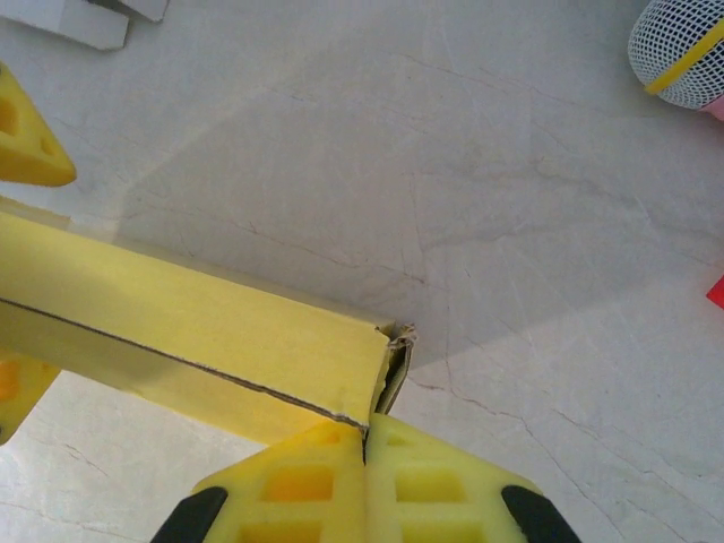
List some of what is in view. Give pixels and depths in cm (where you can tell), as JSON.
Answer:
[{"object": "box", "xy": [192, 328], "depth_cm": 10.0}, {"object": "white mesh ball", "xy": [679, 51]}]

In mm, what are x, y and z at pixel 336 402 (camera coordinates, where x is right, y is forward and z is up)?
(-4, 88, -26)

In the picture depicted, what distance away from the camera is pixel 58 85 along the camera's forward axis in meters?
0.28

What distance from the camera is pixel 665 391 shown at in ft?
0.68

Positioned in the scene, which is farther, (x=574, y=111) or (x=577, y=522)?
(x=574, y=111)

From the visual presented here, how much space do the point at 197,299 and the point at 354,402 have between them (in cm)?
4.5

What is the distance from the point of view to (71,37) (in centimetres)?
26.5

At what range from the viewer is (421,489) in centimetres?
7.2

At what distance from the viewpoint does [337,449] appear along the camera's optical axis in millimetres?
76

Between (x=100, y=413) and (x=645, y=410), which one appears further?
(x=100, y=413)

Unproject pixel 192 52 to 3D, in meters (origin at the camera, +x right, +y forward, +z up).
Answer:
(-0.099, 0.266, 0.133)

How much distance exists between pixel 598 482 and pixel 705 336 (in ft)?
0.28

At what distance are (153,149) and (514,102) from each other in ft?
0.68

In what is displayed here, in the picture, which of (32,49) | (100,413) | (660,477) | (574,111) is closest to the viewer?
(660,477)

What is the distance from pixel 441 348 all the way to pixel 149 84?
232 mm

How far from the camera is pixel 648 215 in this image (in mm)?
217

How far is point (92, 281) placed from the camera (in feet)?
0.36

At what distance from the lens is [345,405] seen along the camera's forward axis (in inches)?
3.44
